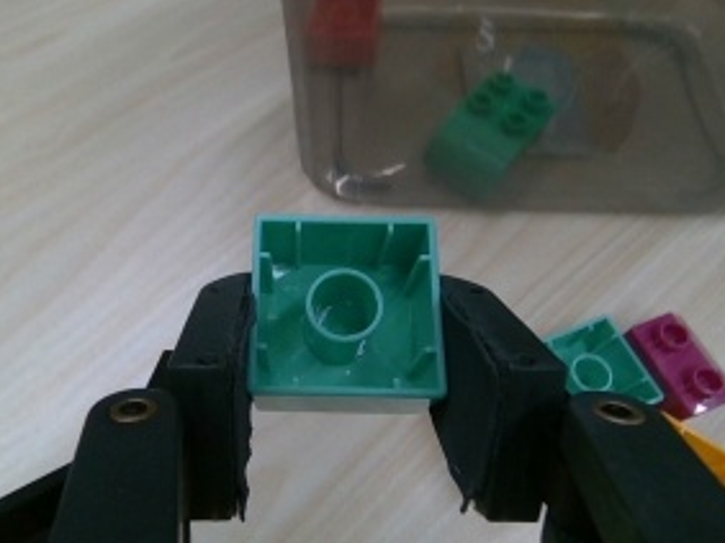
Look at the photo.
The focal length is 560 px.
1. Can I get the width of the magenta brick at (692, 379)?
1.8 centimetres
2. What's the overall length of the magenta brick at (692, 379)?
3.0 centimetres
3. Find the distance between the magenta brick at (692, 379) and the camera.
16.8 centimetres
4. Please determine how far apart the green block at (348, 340) and the magenta brick at (692, 379) are.
13.5 centimetres
